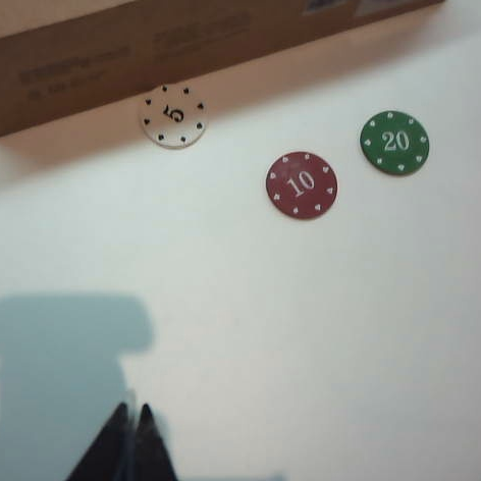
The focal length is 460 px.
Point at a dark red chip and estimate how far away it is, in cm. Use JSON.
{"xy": [303, 184], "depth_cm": 25.6}
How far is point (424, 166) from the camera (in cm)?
26.2
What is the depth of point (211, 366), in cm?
23.0
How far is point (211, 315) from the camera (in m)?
0.237
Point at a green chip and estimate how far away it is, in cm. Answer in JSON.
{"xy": [393, 144], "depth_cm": 26.4}
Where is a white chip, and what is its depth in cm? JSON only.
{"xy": [172, 116], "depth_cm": 26.0}
